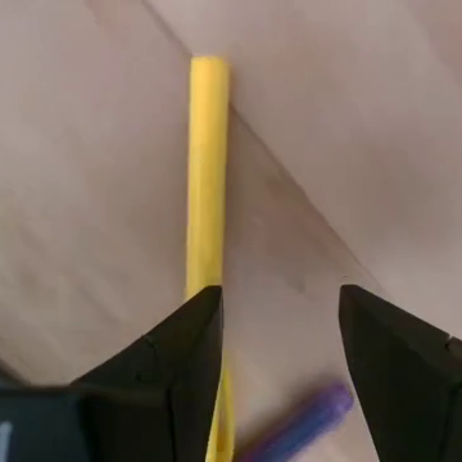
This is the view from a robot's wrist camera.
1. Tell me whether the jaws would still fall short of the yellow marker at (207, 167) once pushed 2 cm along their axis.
nope
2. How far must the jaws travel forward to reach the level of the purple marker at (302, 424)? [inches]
0.4 in
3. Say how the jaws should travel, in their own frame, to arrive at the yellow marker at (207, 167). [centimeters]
2.0 cm to the left / 3.5 cm up / 0.8 cm forward
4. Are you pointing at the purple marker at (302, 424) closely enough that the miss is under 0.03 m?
nope
